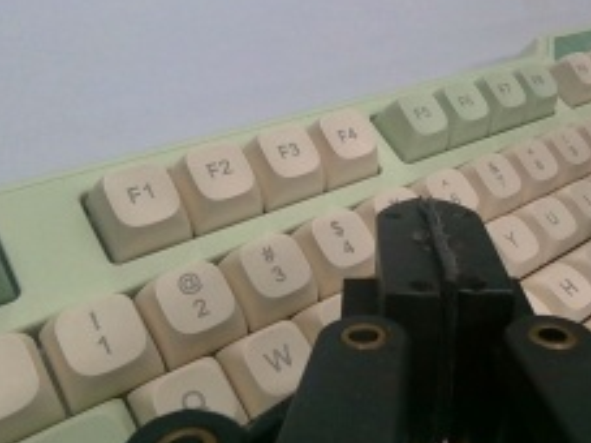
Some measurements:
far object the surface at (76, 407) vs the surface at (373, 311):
surface at (76, 407)
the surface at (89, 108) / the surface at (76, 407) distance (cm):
12
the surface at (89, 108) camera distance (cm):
20
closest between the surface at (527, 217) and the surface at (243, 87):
surface at (527, 217)
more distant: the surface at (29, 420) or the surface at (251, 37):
surface at (251, 37)
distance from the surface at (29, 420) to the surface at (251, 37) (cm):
18
